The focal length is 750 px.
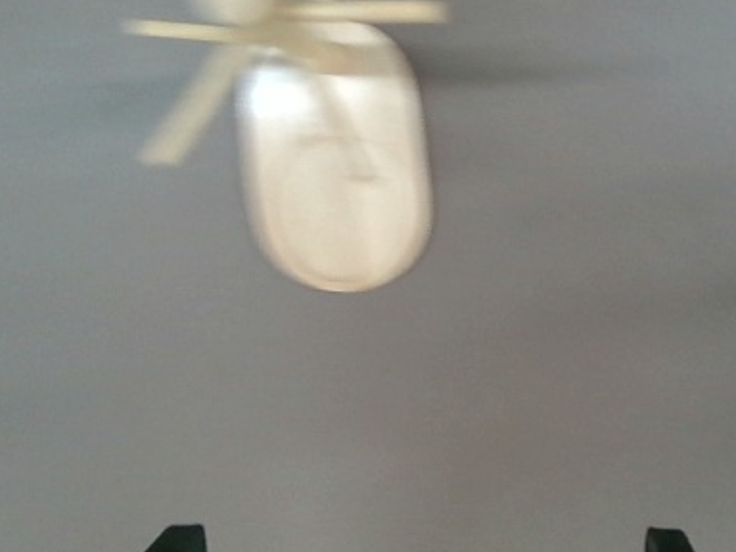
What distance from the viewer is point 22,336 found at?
26.31 inches

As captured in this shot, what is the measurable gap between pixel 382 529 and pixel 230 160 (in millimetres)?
352

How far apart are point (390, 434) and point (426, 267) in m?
0.154

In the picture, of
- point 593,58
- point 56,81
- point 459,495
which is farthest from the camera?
point 459,495

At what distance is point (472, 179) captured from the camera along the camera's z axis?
24.13 inches

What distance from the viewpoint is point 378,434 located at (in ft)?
2.169

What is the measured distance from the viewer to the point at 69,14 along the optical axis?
24.21 inches

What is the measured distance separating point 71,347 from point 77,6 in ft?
0.907

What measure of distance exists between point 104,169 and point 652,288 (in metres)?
0.467

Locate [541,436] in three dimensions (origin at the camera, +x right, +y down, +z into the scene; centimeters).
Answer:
(15.6, 14.4, 65.0)

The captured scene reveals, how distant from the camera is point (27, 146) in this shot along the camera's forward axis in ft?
2.090

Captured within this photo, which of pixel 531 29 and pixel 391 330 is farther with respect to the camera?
pixel 391 330

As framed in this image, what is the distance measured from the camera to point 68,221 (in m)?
0.646

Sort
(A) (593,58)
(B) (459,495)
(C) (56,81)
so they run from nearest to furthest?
(A) (593,58) < (C) (56,81) < (B) (459,495)

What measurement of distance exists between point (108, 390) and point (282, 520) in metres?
0.190

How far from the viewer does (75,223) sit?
64.6cm

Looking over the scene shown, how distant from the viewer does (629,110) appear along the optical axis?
1.942 ft

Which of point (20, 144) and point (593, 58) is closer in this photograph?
point (593, 58)

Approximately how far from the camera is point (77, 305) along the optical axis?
2.164ft

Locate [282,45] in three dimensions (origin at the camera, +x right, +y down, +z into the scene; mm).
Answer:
(-44, -124, 411)

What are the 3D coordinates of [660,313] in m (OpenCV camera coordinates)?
(0.255, 0.033, 0.621)

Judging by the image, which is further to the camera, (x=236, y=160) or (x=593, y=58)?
(x=236, y=160)

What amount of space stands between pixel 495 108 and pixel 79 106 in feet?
1.088
